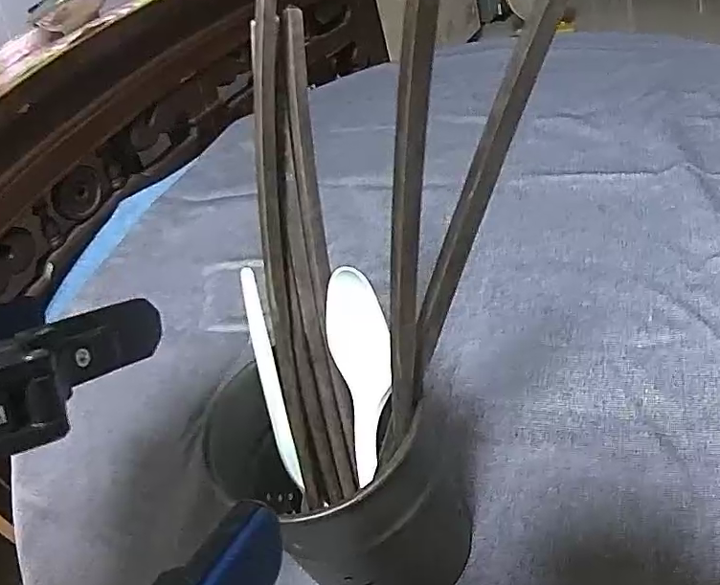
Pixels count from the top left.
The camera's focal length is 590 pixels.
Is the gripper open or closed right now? It looks open, with the two fingers apart and nothing held between them.
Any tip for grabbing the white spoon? Grip gently, lift straight up.
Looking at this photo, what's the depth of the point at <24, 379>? around 11.8 cm
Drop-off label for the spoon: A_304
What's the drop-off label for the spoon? The drop-off label for the spoon is A_304.
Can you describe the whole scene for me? A dark cup stands on a table covered with a grey-blue cloth, holding several long brown sticks and white plastic utensils. Dark carved wooden furniture is at the upper left. Black and blue gripper parts show at the left and bottom edges.
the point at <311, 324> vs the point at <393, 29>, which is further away the point at <393, 29>
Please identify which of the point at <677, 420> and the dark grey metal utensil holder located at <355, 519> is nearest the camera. the dark grey metal utensil holder located at <355, 519>
